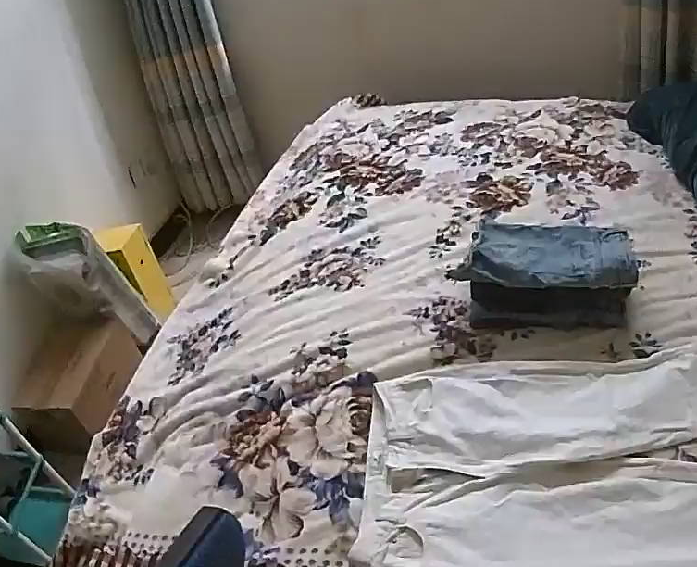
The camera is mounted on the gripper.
depth of pixel (587, 491): 2.3 feet.
d_depth(pixel (306, 133), pixel (667, 144)): 2.5 feet.
farther from lens, pixel (135, 245) or pixel (237, 119): Pixel (237, 119).
pixel (69, 189) camera distance: 7.3 feet.
pixel (650, 203) range from camera: 4.3 feet.
point-to-point distance pixel (650, 203)–pixel (135, 245): 6.1 feet.
